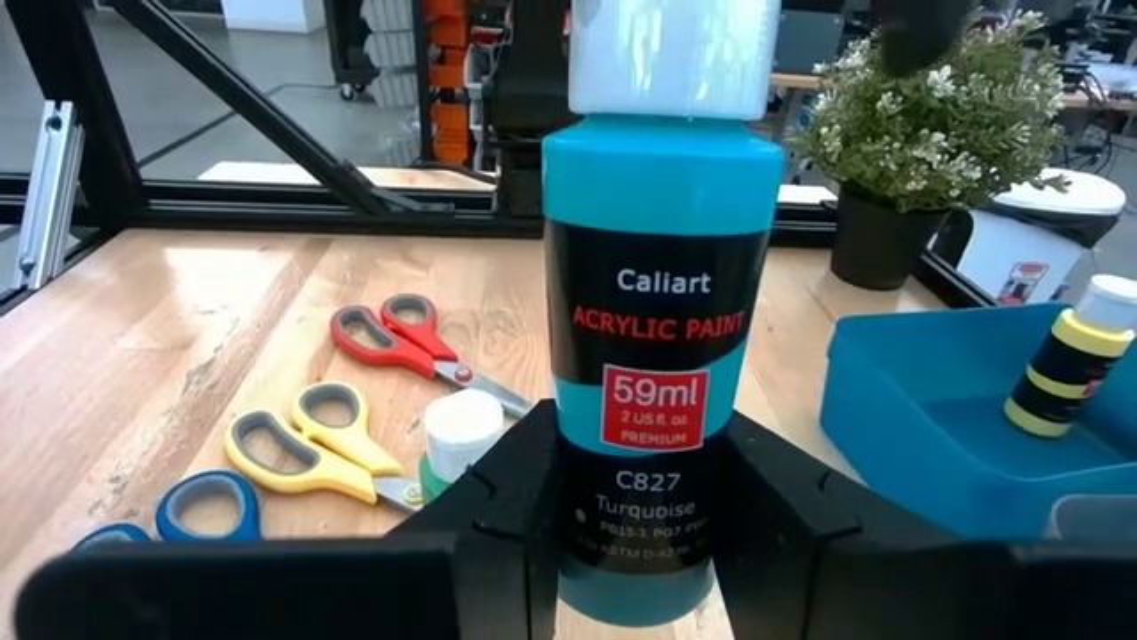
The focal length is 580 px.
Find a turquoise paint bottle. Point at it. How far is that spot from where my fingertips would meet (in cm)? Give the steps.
Where the fingertips would meet: pixel (628, 423), depth ≈ 10.9 cm
Turquoise paint bottle: pixel (661, 169), depth ≈ 6.7 cm
Ahead = object depth − fingertip depth = 6.7 − 10.9 = -4.2 cm
Right of the fingertips ≈ 0.0 cm
Down from the fingertips ≈ -3.7 cm
Distance = √(ahead² + right² + down²) = √((-4.2)² + 0.0² + (-3.7)²) = 5.6 cm
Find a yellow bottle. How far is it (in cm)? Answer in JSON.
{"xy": [1091, 336], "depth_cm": 31.5}
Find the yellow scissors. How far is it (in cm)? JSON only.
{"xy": [349, 464], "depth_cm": 28.9}
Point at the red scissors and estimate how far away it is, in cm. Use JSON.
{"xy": [413, 349], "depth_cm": 37.6}
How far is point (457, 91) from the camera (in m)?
2.36
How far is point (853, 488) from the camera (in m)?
0.07
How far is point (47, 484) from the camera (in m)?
0.28
